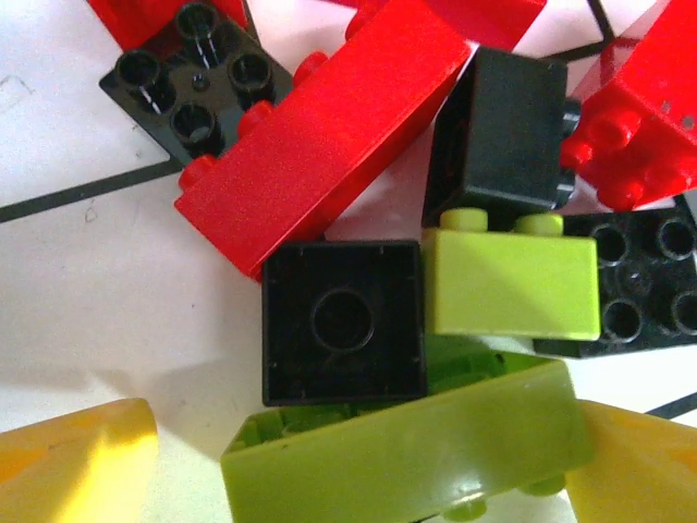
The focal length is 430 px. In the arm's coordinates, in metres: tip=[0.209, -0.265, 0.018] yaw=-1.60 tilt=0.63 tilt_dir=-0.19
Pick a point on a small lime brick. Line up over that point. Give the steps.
Small lime brick: at (512, 286)
Going straight down, the gripper lands at: (352, 420)
Gap right in the image ≈ 0.026 m
Gap up in the image ≈ 0.027 m
Image right, in the arm's axes = (cos(yaw), sin(yaw)) = (cos(-1.60), sin(-1.60)) = (-0.029, -1.000)
Image up, in the arm's axes = (-sin(yaw), cos(yaw)) = (1.000, -0.029)
Move = gap right * image right + gap up * image up = 0.026 * (-0.029, -1.000) + 0.027 * (1.000, -0.029) = (0.026, -0.027) m
Goal = tip + move = (0.209, -0.265) + (0.026, -0.027) = (0.235, -0.292) m
Distance to move = sqrt(0.026^2 + (-0.027)^2) = 0.037 m
Lined up before moving (within 0.02 m)? 0.037 >= 0.02, so no
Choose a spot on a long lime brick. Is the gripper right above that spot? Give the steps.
Long lime brick: at (414, 453)
Going straight down, the gripper lands at: (352, 420)
Gap right in the image ≈ 0.008 m
Gap up in the image ≈ -0.003 m
Image right, in the arm's axes = (cos(yaw), sin(yaw)) = (cos(-1.60), sin(-1.60)) = (-0.029, -1.000)
Image up, in the arm's axes = (-sin(yaw), cos(yaw)) = (1.000, -0.029)
Move = gap right * image right + gap up * image up = 0.008 * (-0.029, -1.000) + (-0.003) * (1.000, -0.029) = (-0.003, -0.008) m
Goal = tip + move = (0.209, -0.265) + (-0.003, -0.008) = (0.206, -0.273) m
Distance to move = sqrt((-0.003)^2 + (-0.008)^2) = 0.009 m
Lined up (within 0.02 m)? 0.009 < 0.02, so yes
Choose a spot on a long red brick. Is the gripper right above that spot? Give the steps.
Long red brick: at (327, 142)
Going straight down, the gripper lands at: (352, 420)
Gap right in the image ≈ -0.008 m
Gap up in the image ≈ 0.054 m
Image right, in the arm's axes = (cos(yaw), sin(yaw)) = (cos(-1.60), sin(-1.60)) = (-0.029, -1.000)
Image up, in the arm's axes = (-sin(yaw), cos(yaw)) = (1.000, -0.029)
Move = gap right * image right + gap up * image up = -0.008 * (-0.029, -1.000) + 0.054 * (1.000, -0.029) = (0.054, 0.006) m
Goal = tip + move = (0.209, -0.265) + (0.054, 0.006) = (0.263, -0.259) m
Distance to move = sqrt(0.054^2 + 0.006^2) = 0.054 m
Lined up (within 0.02 m)? 0.054 >= 0.02, so no
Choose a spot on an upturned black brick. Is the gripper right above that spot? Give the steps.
Upturned black brick: at (343, 321)
Going straight down, the gripper lands at: (352, 420)
Gap right in the image ≈ -0.004 m
Gap up in the image ≈ 0.021 m
Image right, in the arm's axes = (cos(yaw), sin(yaw)) = (cos(-1.60), sin(-1.60)) = (-0.029, -1.000)
Image up, in the arm's axes = (-sin(yaw), cos(yaw)) = (1.000, -0.029)
Move = gap right * image right + gap up * image up = -0.004 * (-0.029, -1.000) + 0.021 * (1.000, -0.029) = (0.021, 0.003) m
Goal = tip + move = (0.209, -0.265) + (0.021, 0.003) = (0.230, -0.262) m
Distance to move = sqrt(0.021^2 + 0.003^2) = 0.021 m
Lined up (within 0.02 m)? 0.021 >= 0.02, so no
